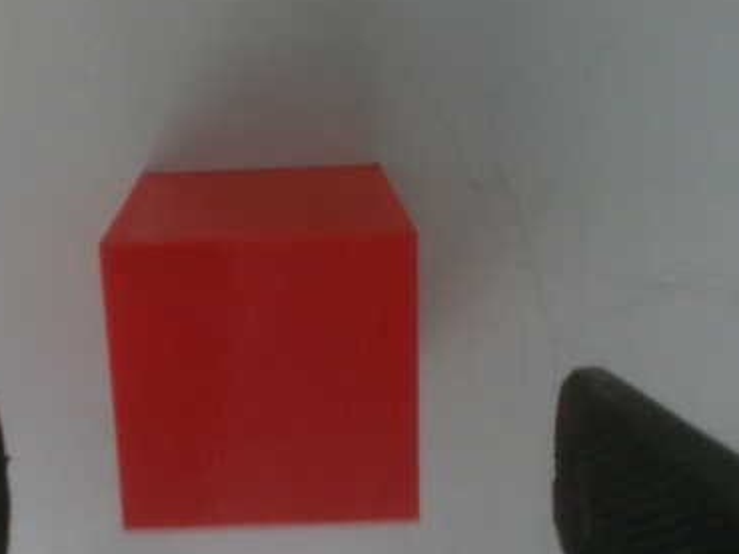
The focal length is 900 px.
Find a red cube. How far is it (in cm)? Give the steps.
Location: (260, 349)
Endpoints: (109, 351), (416, 342)
Span in the image = √((416 - 109)² + (351 - 342)²) = 307 px
True span ≈ 4.9 cm
Distance from the camera = focal length · true span / span in the image = 900 · 4.9 / 307 = 14.4 cm
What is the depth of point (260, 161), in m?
0.18
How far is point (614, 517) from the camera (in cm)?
10.3
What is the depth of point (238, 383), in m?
0.14
